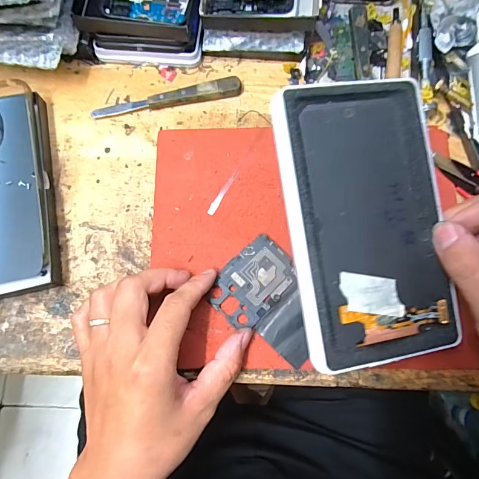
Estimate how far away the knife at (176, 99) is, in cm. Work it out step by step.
Opposite edges: (91, 115), (241, 85)
Actual size across the line of sight ≈ 13.9 cm
Size in pixels = √((241 − 91)² + (115 − 85)²) = 153 px
Focal length ≈ 360 px
Depth = focal length × actual size / size in pixels = 360 × 13.9 / 153 = 32.7 cm
